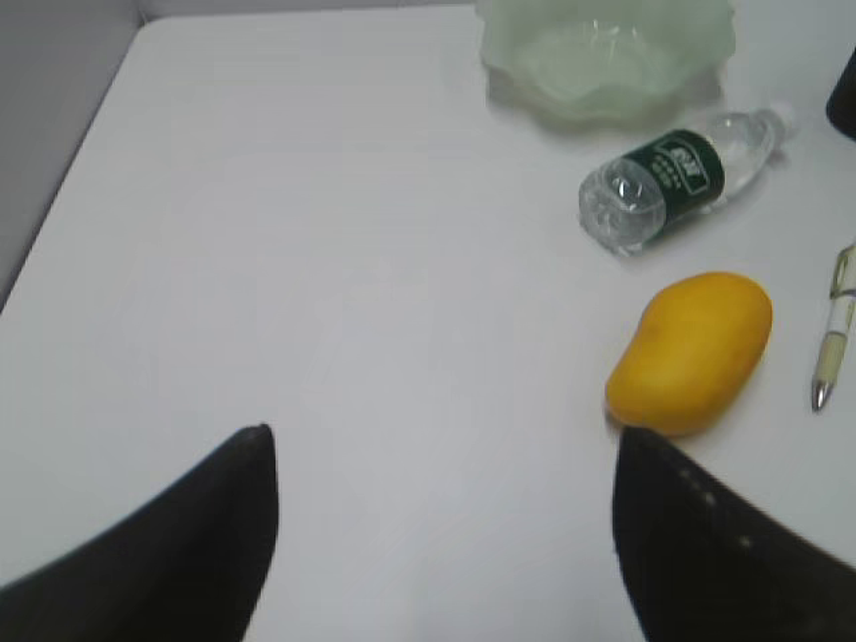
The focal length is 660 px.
Q: Left of the end effector or right of it, where's the mango?
A: right
Q: Robot, is the bottle at (x=688, y=170) under 25 centimeters from your finger tips?
A: No.
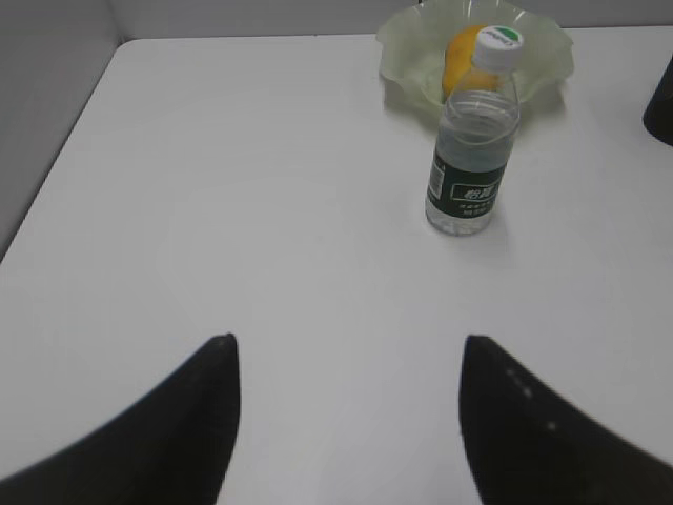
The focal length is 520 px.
Q: Left of the end effector or right of it, where's the bottle at (x=480, y=115)?
A: right
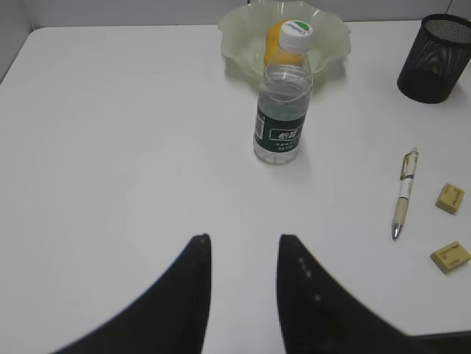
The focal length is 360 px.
Q: Left of the end effector or right of it, where's the yellow eraser at (x=452, y=256)?
A: right
